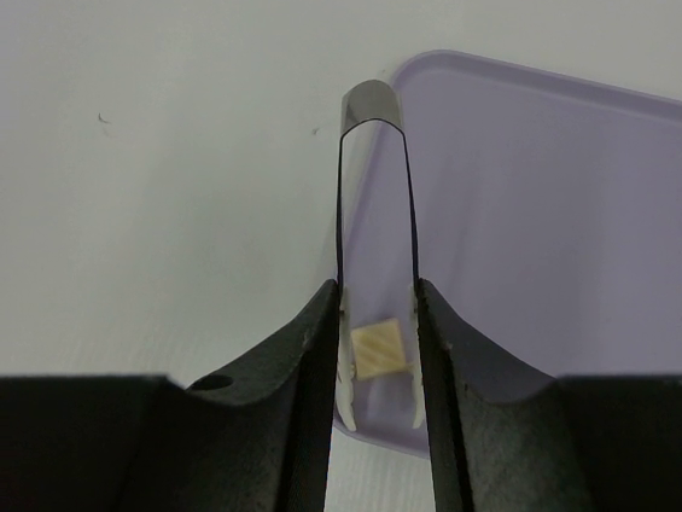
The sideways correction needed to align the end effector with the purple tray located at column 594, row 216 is 4.7 in to the right.
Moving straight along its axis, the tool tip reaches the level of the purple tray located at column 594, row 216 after 3.7 in.
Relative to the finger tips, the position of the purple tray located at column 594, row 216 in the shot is higher.
